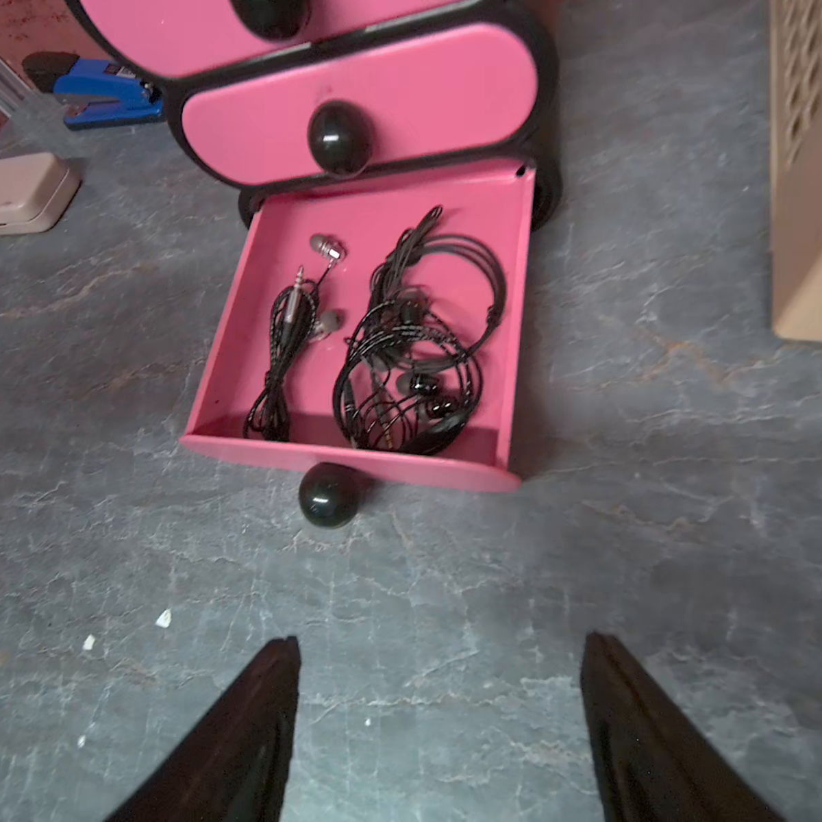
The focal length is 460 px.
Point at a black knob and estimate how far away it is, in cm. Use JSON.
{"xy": [339, 124], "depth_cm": 20.7}
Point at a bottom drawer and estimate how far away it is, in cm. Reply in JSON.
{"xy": [362, 212], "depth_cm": 30.8}
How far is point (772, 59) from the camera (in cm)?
27.9
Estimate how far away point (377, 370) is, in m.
0.262
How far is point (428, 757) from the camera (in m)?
0.193
